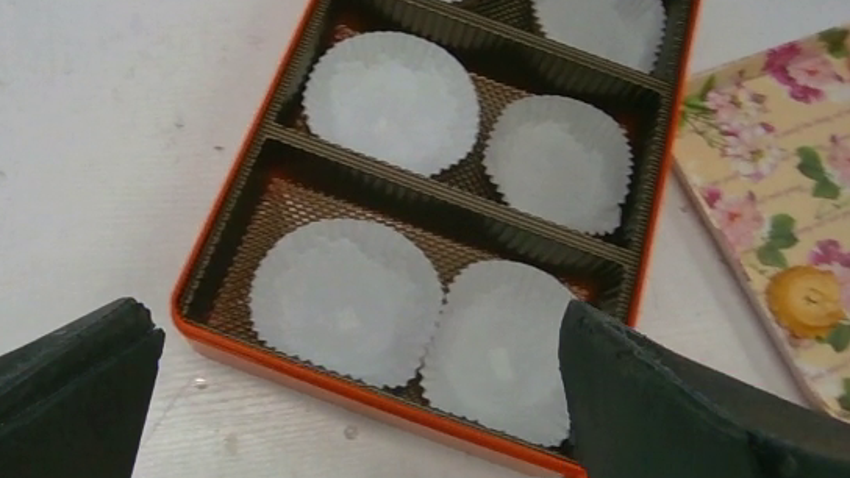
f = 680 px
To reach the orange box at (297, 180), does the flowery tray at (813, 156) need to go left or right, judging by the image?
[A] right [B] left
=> B
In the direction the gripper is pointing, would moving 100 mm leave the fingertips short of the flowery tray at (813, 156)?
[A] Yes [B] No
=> A
